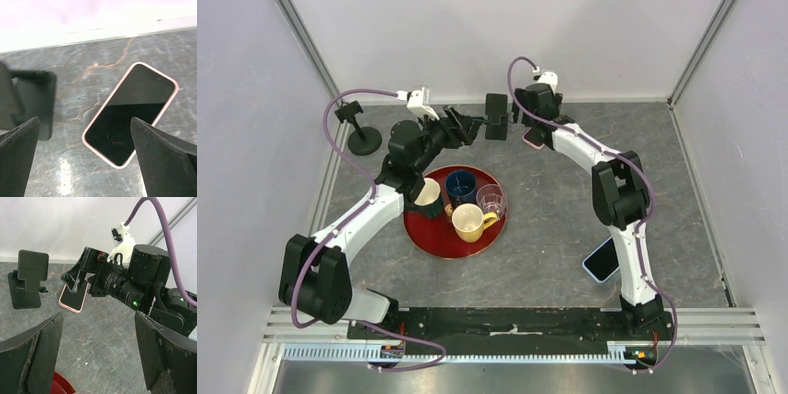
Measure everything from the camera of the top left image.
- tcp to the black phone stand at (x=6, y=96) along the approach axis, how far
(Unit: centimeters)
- Estimated 3.2 cm.
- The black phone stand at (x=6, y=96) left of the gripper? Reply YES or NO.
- YES
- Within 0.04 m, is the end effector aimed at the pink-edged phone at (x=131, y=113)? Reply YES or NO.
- NO
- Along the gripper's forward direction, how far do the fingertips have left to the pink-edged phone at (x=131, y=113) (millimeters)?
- About 55 mm, forward only.
